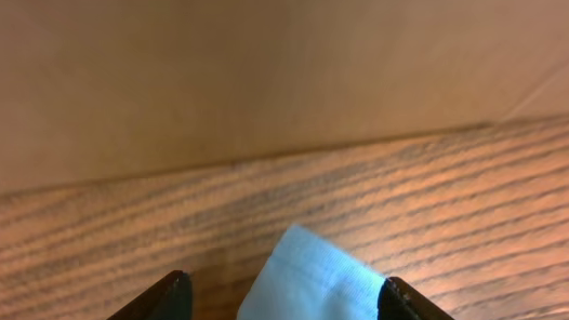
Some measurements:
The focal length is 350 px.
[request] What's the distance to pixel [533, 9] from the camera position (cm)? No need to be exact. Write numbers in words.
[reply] Nine centimetres.
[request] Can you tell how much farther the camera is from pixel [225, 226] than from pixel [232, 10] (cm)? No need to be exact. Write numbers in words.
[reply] Seven centimetres.
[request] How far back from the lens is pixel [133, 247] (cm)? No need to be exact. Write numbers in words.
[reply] Fifteen centimetres.
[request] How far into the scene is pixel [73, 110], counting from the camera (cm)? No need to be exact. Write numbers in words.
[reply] Eleven centimetres.
